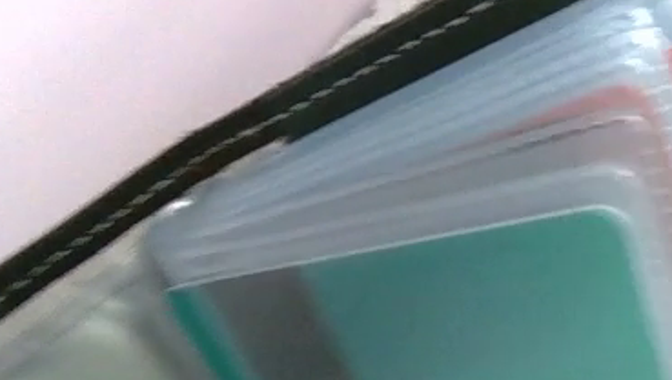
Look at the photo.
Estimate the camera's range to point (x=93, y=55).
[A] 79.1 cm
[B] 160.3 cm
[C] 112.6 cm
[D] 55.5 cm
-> D
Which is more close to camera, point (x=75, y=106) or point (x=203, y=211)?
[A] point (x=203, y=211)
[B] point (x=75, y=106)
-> A
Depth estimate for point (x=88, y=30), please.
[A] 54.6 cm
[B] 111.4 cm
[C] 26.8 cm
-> A
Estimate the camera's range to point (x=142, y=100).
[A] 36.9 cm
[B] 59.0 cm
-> B
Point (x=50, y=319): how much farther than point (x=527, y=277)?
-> 2.1 cm
